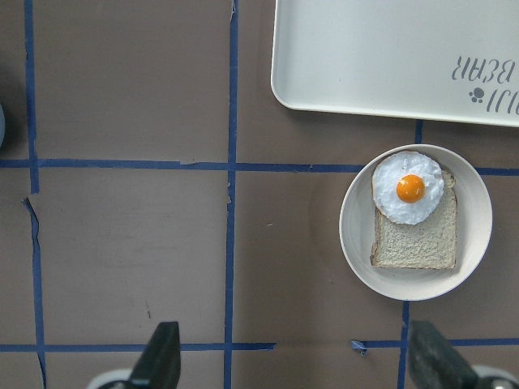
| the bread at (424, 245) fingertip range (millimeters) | 376 |
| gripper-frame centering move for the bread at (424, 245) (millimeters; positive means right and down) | (193, 42) |
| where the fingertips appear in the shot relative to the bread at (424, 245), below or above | below |
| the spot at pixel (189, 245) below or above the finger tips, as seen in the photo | above |
